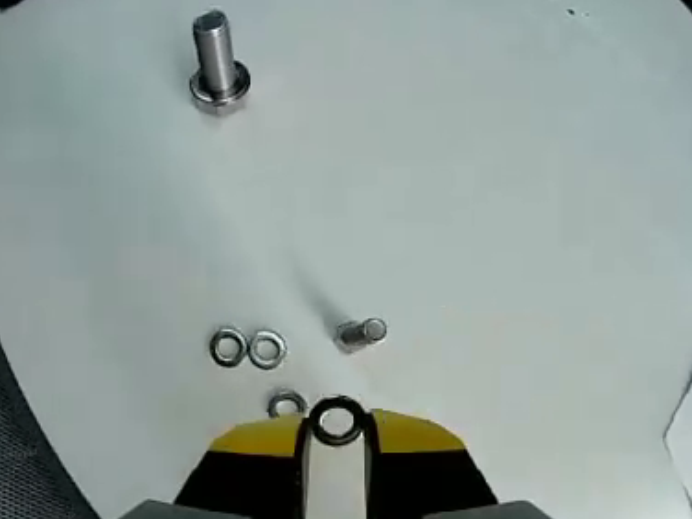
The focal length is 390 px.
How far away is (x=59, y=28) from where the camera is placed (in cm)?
22.4

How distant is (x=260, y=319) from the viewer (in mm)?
197

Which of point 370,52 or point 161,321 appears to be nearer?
point 161,321

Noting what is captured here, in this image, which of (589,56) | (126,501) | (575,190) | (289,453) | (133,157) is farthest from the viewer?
(589,56)

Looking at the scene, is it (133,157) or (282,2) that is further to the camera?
(282,2)

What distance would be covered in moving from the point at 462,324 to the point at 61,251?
0.24m

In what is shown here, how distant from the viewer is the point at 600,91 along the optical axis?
29.3cm

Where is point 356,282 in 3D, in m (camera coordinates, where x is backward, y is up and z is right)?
(-0.209, -0.012, 0.006)

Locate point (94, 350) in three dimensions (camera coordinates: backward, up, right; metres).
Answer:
(-0.177, -0.052, -0.136)

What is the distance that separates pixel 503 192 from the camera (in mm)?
240

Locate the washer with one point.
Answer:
(335, 422)

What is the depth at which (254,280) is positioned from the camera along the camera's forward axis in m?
0.20

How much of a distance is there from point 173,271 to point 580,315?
0.838ft

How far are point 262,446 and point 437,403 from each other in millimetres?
137

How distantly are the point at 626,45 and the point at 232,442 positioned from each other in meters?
0.55

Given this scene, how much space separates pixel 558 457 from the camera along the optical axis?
0.663 feet

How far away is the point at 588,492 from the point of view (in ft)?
0.65

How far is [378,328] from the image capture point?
145 mm

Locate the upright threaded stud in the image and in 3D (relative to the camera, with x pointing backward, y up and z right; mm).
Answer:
[216, 57], at (-180, 108, -68)
